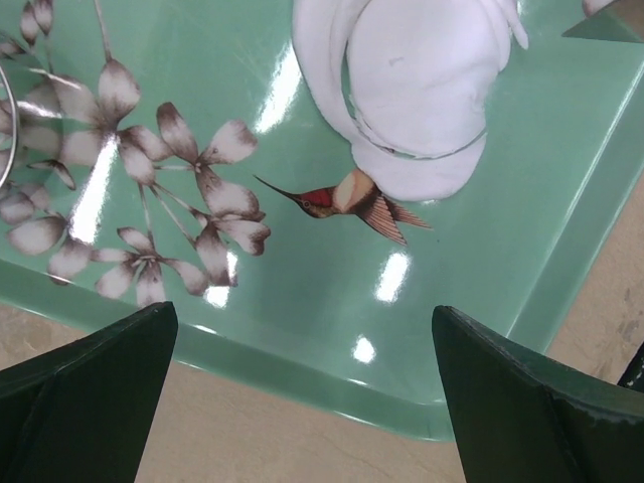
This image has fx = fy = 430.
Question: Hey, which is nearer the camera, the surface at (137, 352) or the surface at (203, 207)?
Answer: The surface at (137, 352).

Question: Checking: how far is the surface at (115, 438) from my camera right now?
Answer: About 10.6 centimeters.

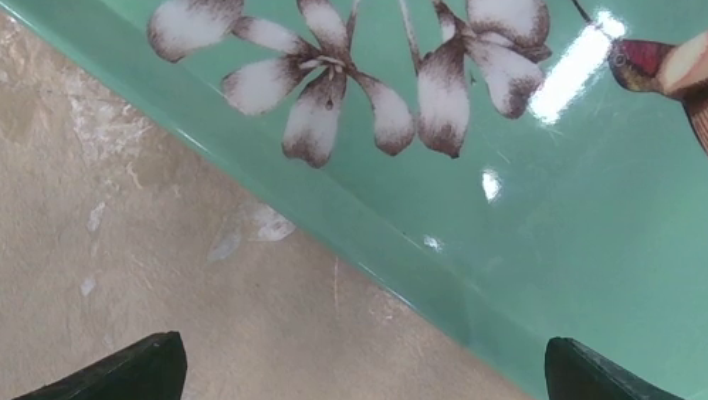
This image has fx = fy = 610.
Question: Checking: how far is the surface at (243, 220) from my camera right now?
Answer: About 17.9 centimeters.

